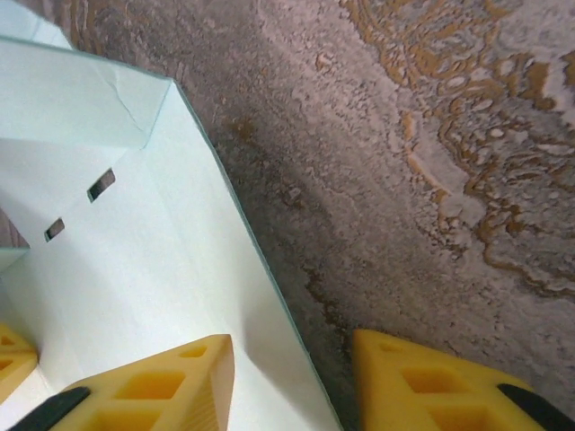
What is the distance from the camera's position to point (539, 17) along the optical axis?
0.067m

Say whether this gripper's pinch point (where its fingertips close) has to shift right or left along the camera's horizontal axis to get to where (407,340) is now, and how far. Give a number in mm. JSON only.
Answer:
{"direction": "right", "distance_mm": 30}

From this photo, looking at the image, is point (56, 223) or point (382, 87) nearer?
point (382, 87)

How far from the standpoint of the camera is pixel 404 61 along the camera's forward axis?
0.079 metres

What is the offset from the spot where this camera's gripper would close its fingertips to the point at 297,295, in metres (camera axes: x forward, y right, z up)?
(0.010, 0.002, 0.012)

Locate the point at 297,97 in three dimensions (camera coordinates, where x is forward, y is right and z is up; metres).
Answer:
(0.092, 0.002, 0.031)

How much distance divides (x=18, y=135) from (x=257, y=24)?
6.6 cm

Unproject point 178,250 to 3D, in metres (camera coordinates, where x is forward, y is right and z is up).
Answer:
(0.115, -0.036, -0.011)

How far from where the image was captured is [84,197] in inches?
5.24

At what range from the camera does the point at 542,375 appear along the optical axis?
3.03 inches

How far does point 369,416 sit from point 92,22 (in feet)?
0.493

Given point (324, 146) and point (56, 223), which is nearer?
point (324, 146)

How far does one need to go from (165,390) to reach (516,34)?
0.333 ft

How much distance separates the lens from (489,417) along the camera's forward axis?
58mm

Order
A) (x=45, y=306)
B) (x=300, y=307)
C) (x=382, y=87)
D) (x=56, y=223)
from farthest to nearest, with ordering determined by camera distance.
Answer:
(x=45, y=306)
(x=56, y=223)
(x=300, y=307)
(x=382, y=87)

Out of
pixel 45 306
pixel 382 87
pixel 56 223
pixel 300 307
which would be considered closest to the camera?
pixel 382 87

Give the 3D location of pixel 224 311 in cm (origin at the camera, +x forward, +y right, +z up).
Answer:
(11.0, -2.0, -3.0)

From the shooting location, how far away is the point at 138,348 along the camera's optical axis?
0.444 ft

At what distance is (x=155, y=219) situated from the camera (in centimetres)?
11.6

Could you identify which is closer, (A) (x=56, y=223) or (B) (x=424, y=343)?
(B) (x=424, y=343)

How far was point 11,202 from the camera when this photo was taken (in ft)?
0.531

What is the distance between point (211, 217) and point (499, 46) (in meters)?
0.082

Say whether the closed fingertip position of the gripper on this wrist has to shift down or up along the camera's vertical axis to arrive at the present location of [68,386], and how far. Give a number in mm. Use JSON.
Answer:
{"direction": "down", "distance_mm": 49}

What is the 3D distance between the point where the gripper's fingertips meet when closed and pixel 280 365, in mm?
14

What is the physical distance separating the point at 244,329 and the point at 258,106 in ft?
0.218

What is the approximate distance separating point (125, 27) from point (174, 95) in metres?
0.040

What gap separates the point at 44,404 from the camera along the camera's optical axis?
2.37 inches
